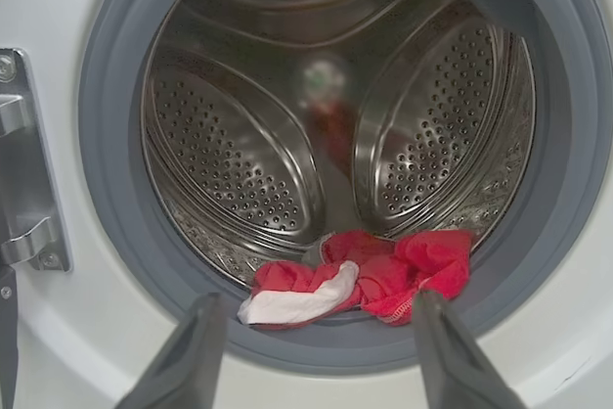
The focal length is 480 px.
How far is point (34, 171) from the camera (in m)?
0.295
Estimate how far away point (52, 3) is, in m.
0.256
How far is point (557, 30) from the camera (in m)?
0.263
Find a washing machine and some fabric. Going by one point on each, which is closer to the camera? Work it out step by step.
Washing machine: pixel (549, 26), depth ≈ 26.3 cm
Fabric: pixel (393, 269), depth ≈ 43.7 cm
Comparison: 26.3 < 43.7
Closer: washing machine
